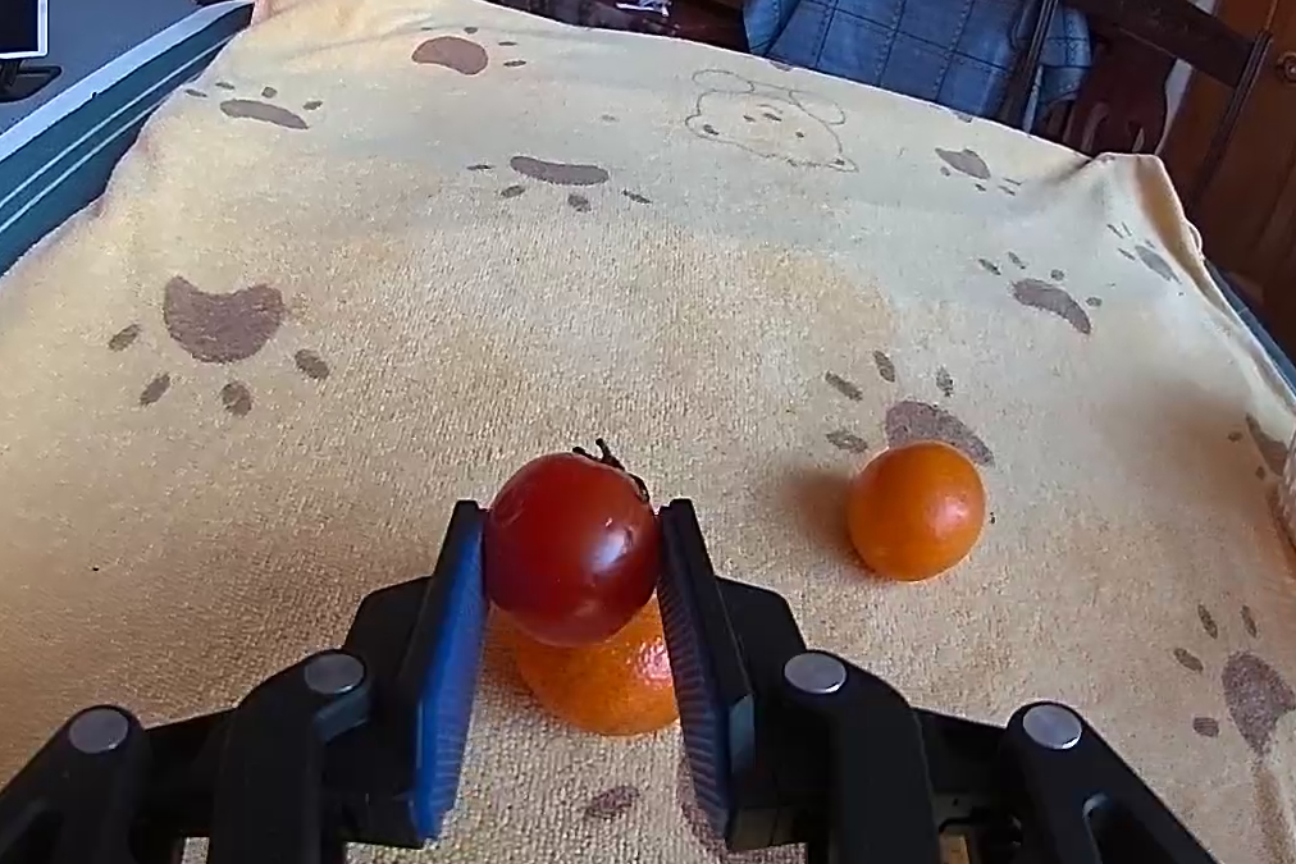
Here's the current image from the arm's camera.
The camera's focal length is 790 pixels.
**Question:** If something is placed just right of the orange at (917, 503) in the picture, is it on the side of the orange at (917, 503) that faces the red tomato at (569, 531)?
**Answer:** No

**Question:** If a scanner read the photo column by column starting from the right, which would it reach first: the orange at (917, 503) or the red tomato at (569, 531)?
**Answer:** The orange

